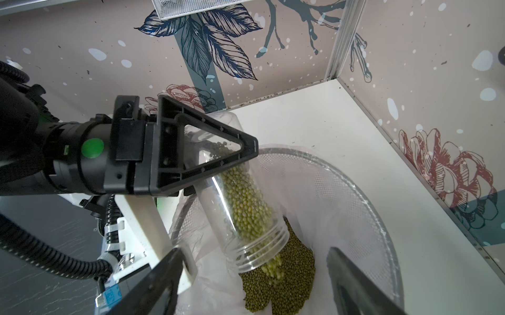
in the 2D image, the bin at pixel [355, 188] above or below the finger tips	above
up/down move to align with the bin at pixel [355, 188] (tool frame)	3.7 cm down
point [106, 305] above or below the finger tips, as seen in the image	below
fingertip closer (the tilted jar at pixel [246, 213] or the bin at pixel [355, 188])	tilted jar
